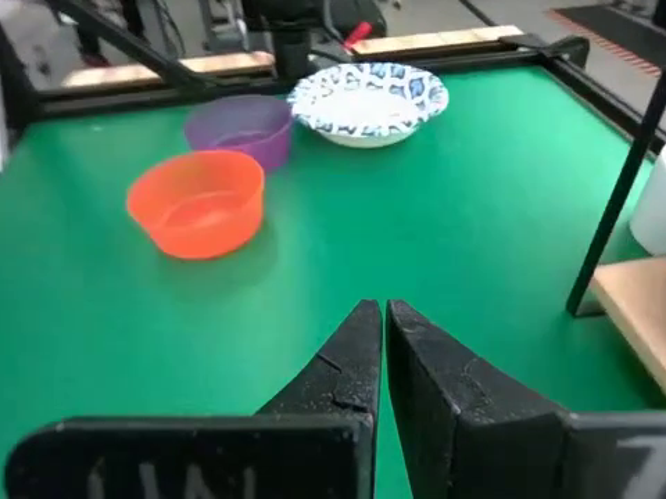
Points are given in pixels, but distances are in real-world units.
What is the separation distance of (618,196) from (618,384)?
0.399ft

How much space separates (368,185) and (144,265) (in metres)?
0.235

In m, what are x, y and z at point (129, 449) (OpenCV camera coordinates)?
(-0.016, 0.016, 0.036)

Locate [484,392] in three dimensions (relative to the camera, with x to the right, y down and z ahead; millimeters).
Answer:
(21, 20, 62)

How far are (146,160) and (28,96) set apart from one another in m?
0.251

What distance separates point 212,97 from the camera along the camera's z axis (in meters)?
0.695

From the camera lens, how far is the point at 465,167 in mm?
493

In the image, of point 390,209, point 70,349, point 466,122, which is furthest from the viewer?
point 466,122

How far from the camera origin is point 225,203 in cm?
47.5

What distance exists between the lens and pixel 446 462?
0.062m

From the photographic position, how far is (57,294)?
0.401 metres

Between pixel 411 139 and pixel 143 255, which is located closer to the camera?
pixel 143 255

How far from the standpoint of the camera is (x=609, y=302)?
0.936 ft

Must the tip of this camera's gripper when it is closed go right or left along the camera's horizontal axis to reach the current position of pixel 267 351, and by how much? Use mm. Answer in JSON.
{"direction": "left", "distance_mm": 61}

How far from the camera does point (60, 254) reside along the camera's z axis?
17.48 inches

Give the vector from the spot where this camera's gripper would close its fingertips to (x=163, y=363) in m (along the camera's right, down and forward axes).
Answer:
(-0.136, 0.062, 0.219)

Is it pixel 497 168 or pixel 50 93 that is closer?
pixel 497 168

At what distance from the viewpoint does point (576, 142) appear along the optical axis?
513 mm

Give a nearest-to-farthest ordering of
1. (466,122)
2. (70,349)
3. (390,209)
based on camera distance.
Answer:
(70,349) < (390,209) < (466,122)

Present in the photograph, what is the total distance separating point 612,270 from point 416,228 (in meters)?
0.169

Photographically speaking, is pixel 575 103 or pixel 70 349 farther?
pixel 575 103

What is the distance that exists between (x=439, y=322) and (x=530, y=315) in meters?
0.068

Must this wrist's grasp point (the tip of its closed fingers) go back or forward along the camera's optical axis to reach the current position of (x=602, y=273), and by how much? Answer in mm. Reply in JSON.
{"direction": "forward", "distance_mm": 189}

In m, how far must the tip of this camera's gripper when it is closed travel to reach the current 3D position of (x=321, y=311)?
0.249

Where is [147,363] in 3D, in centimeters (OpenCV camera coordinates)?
(-13.3, 8.3, 32.9)

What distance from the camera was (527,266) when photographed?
36.8 centimetres

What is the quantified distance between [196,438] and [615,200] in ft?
0.956
